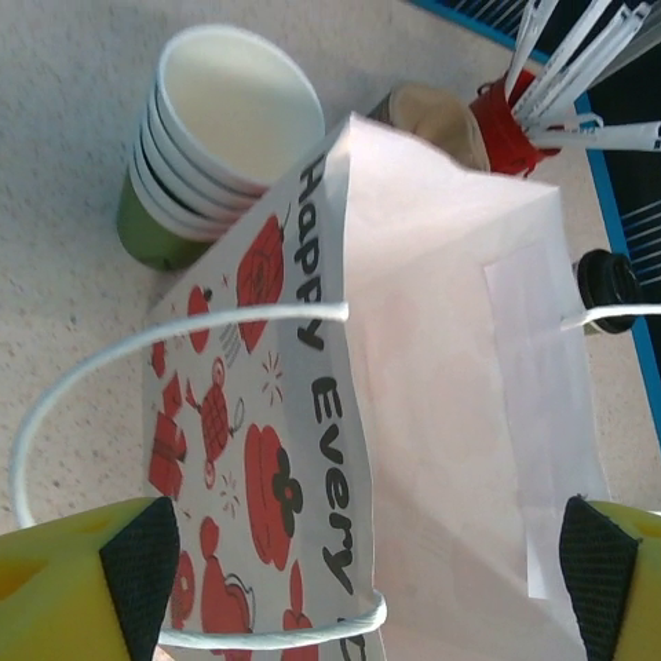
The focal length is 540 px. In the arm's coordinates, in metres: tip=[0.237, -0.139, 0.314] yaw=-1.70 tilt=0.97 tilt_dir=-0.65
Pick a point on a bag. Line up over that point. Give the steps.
Bag: at (417, 413)
Spot straight below the gripper: (80, 511)
Gap right in the picture ≈ 0.145 m
Gap up in the picture ≈ 0.056 m
Picture right, in the arm's axes = (cos(yaw), sin(yaw)) = (cos(-1.70), sin(-1.70)) = (-0.129, -0.992)
Picture up, in the arm's axes = (-sin(yaw), cos(yaw)) = (0.992, -0.129)
Move = gap right × picture right + gap up × picture up = 0.145 × (-0.129, -0.992) + 0.056 × (0.992, -0.129) = (0.037, -0.151) m
New position = tip + move = (0.237, -0.139) + (0.037, -0.151) = (0.274, -0.290) m
Length of the move = √(0.037² + (-0.151)²) = 0.155 m
Lined up to begin with (within 0.02 m)? 0.155 ≥ 0.02, so no
